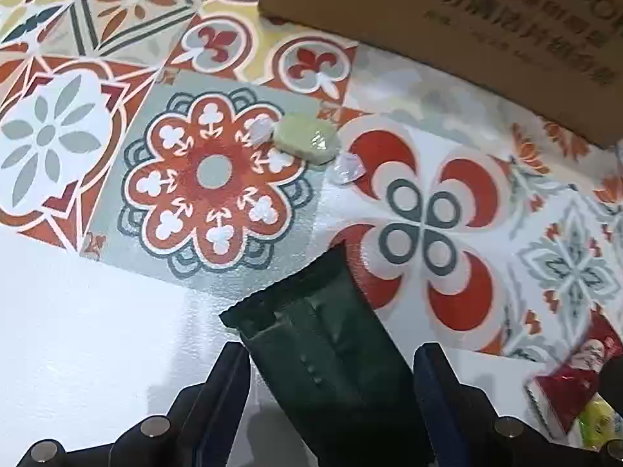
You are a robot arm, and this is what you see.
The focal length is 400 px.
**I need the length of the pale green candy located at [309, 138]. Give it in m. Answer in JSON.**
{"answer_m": 0.029}

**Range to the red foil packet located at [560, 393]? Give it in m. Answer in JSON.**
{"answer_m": 0.146}

